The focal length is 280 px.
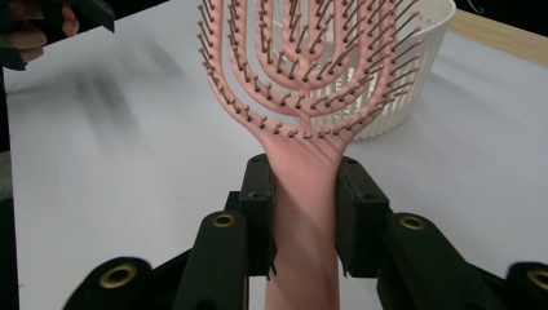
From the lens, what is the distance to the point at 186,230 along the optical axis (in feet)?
0.732

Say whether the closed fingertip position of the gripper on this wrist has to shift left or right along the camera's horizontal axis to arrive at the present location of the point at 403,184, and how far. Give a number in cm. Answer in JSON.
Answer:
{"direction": "right", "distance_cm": 9.5}

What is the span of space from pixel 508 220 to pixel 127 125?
0.357 m

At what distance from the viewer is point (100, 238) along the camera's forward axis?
0.229 metres

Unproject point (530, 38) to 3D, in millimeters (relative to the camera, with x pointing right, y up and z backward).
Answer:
(317, 144, -345)

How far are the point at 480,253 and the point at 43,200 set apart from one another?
36.1 cm

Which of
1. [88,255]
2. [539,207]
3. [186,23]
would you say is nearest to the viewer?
[539,207]

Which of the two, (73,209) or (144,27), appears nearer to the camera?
(73,209)

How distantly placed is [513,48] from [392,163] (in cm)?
25.5

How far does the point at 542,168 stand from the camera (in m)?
0.216

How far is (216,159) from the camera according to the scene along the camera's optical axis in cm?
26.5

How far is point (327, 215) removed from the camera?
0.076 meters

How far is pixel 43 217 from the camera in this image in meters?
0.249

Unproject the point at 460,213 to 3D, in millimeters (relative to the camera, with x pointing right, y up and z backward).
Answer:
(136, -43, -203)

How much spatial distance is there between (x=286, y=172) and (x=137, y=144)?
0.860ft

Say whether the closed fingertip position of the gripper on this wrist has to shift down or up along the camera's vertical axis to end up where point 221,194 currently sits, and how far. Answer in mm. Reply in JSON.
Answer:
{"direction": "down", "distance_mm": 27}

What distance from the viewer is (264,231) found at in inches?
2.55

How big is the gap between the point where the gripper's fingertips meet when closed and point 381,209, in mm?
50

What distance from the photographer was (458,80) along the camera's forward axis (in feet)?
0.946

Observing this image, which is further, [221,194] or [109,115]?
[109,115]

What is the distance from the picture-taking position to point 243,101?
31.4cm

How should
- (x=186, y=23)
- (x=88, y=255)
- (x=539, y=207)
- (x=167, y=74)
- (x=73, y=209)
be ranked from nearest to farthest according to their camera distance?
(x=539, y=207) → (x=88, y=255) → (x=73, y=209) → (x=167, y=74) → (x=186, y=23)

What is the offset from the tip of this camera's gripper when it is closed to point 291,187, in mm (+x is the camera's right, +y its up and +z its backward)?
(-4, -2, 37)

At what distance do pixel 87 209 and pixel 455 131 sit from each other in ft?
1.102

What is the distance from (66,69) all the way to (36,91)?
0.167 feet

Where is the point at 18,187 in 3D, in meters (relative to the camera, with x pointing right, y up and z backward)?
(-0.251, -0.033, -0.275)

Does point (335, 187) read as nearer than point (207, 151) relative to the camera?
Yes
